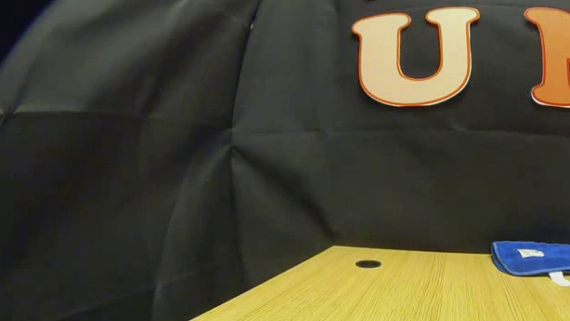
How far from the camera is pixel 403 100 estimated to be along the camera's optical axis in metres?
0.650

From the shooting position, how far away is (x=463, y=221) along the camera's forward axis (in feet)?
1.871

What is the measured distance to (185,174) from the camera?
650mm

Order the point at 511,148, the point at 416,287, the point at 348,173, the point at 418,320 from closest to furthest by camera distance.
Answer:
the point at 418,320
the point at 416,287
the point at 511,148
the point at 348,173

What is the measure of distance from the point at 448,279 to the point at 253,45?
2.676 feet

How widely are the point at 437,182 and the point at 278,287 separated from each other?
435 mm

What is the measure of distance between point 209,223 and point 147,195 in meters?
0.188

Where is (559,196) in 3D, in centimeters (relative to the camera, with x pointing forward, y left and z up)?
(43.7, -58.2, -5.9)

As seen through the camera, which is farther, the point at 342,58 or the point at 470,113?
the point at 342,58

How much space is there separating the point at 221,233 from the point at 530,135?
0.773 meters

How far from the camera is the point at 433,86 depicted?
2.008 feet

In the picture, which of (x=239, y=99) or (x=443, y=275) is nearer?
(x=443, y=275)

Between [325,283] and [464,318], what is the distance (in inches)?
9.72

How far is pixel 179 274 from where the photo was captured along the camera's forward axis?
0.593 metres

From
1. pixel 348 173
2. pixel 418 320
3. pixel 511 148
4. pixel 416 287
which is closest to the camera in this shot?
pixel 418 320

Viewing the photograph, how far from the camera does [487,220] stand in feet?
1.764

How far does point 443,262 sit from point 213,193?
0.566m

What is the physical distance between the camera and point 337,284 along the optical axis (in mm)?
453

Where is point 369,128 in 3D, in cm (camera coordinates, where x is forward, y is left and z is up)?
(68.4, -19.3, 8.8)

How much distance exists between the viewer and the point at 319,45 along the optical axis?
0.758 m

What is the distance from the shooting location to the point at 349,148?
0.703 m

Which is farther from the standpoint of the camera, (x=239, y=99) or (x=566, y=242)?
(x=239, y=99)

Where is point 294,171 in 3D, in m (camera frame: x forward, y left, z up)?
(0.755, -0.025, -0.032)
